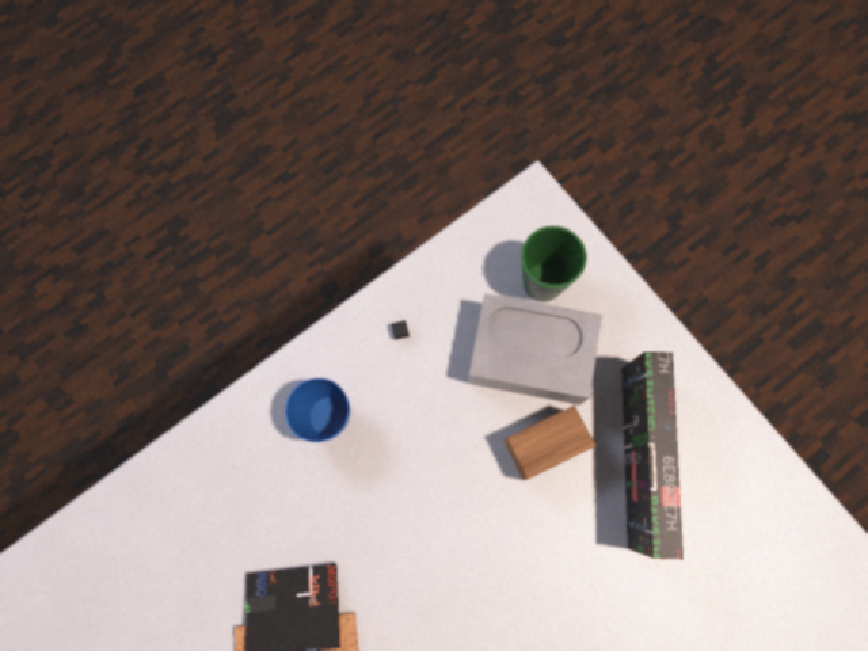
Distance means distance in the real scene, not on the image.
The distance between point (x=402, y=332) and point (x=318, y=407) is 12 cm.
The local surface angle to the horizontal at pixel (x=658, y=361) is 0°.
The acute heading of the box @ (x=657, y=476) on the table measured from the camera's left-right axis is 88°.
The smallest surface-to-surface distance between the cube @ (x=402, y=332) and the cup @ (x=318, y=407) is 8 cm.
